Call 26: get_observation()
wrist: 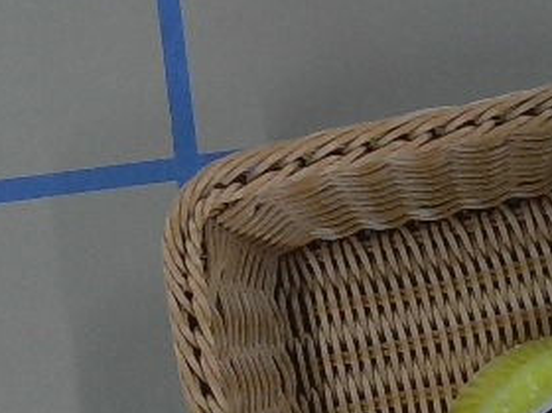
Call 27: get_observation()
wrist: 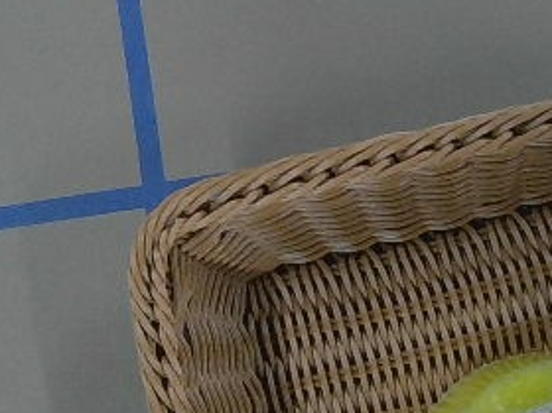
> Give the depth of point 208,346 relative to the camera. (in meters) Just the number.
0.355
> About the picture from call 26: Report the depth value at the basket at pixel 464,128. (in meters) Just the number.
0.330
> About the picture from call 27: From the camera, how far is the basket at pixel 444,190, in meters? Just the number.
0.358
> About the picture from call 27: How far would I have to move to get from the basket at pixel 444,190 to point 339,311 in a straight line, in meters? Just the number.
0.070
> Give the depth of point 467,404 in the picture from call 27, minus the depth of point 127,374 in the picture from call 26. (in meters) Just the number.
-0.061
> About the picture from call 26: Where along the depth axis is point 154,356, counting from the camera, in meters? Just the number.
0.393
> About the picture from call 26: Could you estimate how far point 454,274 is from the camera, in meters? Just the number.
0.379
